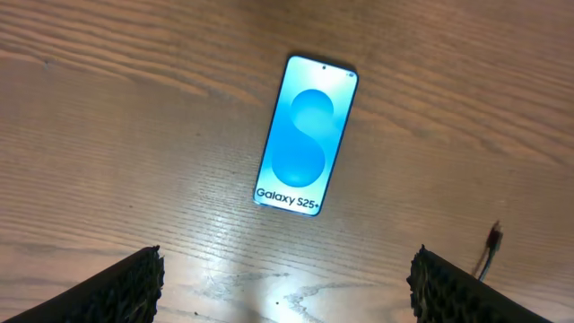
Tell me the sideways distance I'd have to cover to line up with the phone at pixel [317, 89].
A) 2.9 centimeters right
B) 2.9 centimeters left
A
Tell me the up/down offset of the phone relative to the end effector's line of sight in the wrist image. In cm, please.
0.9 centimeters up
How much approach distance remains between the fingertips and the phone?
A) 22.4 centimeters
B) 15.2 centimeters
A
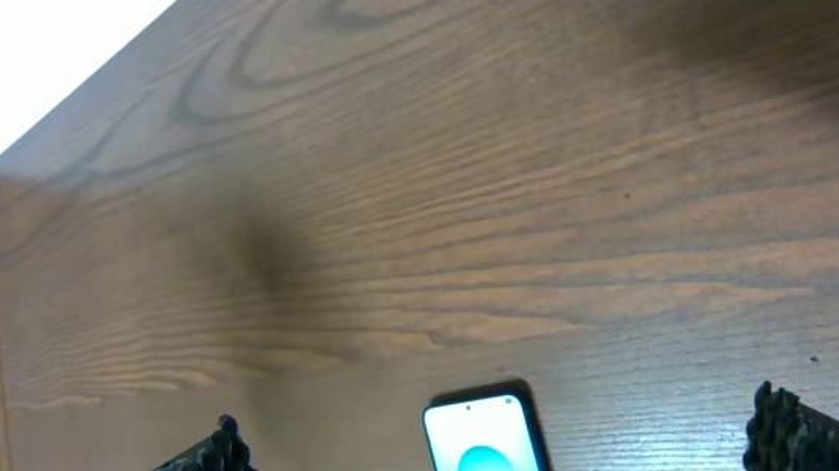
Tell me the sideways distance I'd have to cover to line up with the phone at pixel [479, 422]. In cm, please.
0.3 centimeters left
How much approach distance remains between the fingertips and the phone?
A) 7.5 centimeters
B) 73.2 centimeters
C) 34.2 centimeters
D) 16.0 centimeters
D
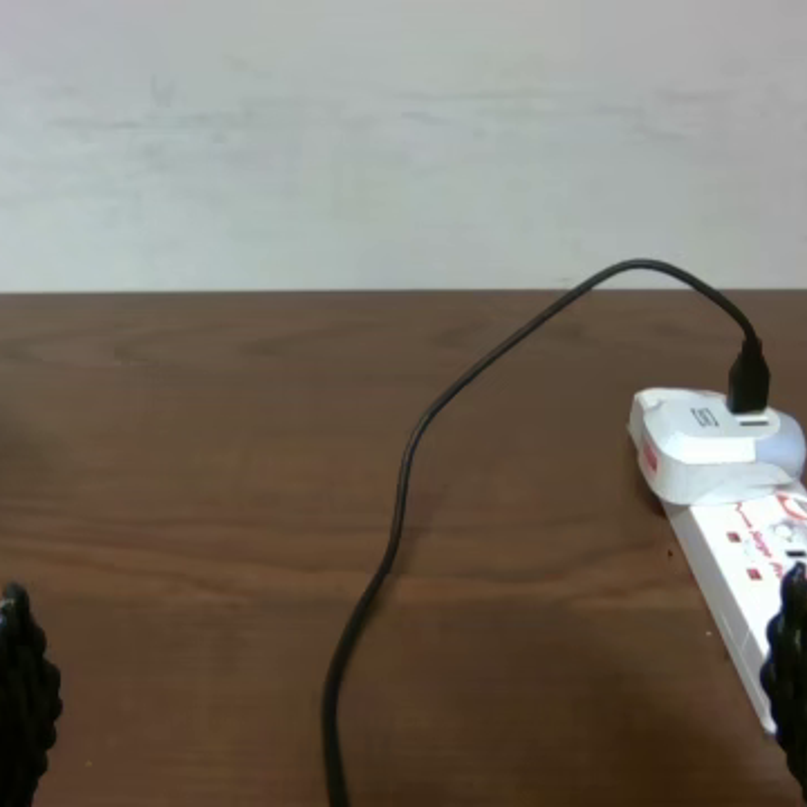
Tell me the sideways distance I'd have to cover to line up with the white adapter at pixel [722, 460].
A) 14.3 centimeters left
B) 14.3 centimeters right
B
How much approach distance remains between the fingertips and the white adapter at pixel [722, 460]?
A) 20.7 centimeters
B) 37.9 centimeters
A
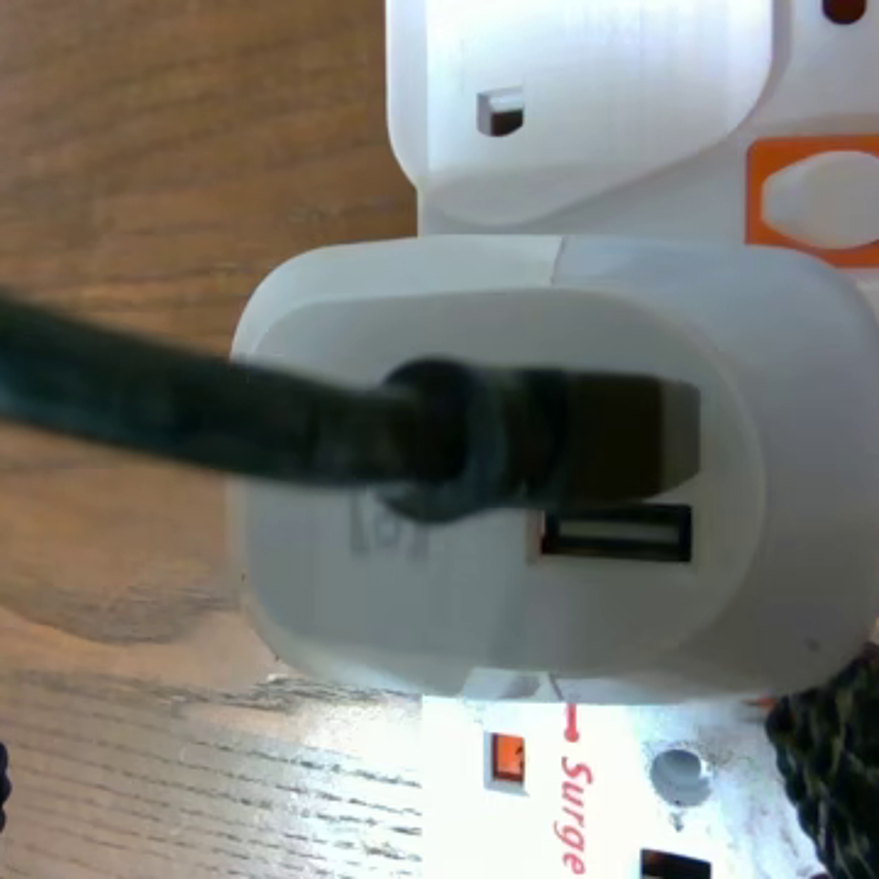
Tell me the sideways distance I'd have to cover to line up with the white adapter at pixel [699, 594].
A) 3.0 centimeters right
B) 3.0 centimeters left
A
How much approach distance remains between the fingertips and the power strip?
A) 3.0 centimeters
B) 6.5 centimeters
A
